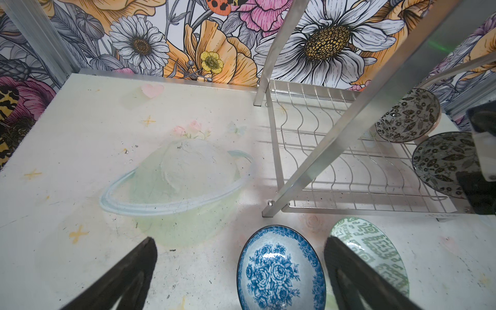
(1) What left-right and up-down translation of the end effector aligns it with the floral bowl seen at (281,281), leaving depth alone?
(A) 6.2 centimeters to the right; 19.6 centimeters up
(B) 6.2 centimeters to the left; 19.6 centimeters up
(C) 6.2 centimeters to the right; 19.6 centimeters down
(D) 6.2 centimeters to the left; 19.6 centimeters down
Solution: (C) 6.2 centimeters to the right; 19.6 centimeters down
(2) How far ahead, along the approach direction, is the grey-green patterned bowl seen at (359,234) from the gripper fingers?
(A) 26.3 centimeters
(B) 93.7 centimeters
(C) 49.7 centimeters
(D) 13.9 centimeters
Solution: (D) 13.9 centimeters
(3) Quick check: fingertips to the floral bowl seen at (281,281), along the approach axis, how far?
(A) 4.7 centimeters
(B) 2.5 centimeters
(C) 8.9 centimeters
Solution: (C) 8.9 centimeters
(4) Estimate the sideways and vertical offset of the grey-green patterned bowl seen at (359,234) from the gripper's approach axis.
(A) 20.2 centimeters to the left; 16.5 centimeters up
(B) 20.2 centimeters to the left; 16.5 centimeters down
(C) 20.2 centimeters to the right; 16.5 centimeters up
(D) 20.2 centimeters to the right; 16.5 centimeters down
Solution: (D) 20.2 centimeters to the right; 16.5 centimeters down
